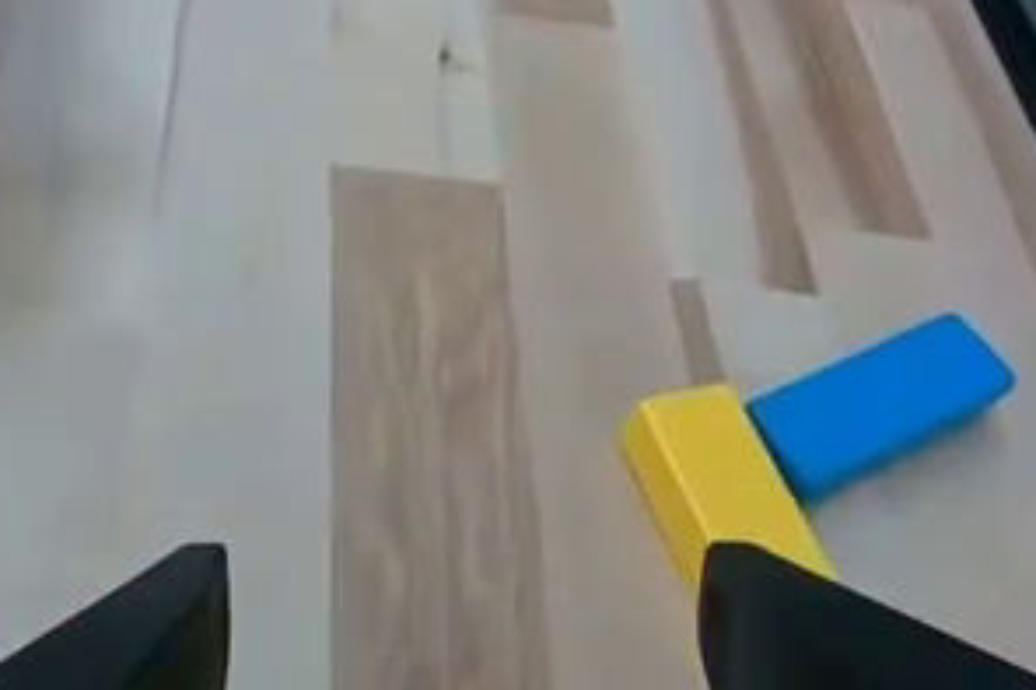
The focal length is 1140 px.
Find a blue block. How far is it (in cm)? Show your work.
Position in the image: (876, 408)
Opposite edges: (861, 348), (909, 453)
Apparent span = √((909 - 861)² + (453 - 348)²) = 115 px
Actual span ≈ 2.8 cm
Depth = focal length · actual span / apparent span = 1140 · 2.8 / 115 = 27.8 cm
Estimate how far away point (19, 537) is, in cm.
22.5
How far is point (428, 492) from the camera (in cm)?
24.9
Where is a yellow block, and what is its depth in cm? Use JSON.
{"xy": [726, 471], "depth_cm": 24.7}
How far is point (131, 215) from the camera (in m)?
0.275
